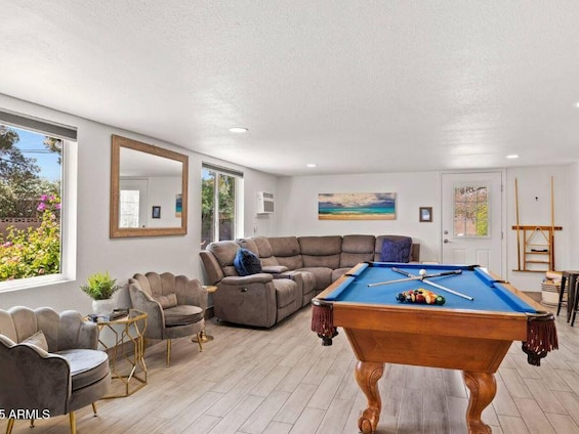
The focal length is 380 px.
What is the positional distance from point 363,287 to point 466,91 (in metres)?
1.54

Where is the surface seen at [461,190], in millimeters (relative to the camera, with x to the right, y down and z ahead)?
(3045, -461, 6646)

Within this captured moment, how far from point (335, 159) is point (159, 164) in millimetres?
2422

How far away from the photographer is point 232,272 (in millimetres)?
5024

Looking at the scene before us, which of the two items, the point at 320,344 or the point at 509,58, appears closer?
the point at 509,58

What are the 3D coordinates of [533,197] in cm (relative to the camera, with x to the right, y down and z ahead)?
(411, -34, 630)

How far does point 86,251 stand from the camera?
11.1 ft

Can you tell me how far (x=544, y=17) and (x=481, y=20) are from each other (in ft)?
0.85

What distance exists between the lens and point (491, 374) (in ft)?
7.09

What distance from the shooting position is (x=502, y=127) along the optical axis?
352cm

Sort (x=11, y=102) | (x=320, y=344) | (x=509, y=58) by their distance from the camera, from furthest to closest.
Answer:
1. (x=320, y=344)
2. (x=11, y=102)
3. (x=509, y=58)

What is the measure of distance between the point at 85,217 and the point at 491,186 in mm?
6133

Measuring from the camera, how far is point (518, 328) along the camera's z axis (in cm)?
185

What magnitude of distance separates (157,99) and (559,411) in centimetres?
351

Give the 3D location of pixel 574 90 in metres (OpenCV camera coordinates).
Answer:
(1.91, -0.85, 2.50)

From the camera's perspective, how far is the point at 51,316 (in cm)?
261

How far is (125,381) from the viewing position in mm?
3012

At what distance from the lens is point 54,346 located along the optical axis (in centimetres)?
259

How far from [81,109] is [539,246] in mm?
6805

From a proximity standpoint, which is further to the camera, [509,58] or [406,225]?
[406,225]

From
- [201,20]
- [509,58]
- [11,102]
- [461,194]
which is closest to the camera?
[201,20]

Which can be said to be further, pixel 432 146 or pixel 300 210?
pixel 300 210

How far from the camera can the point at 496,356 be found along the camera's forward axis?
209 cm
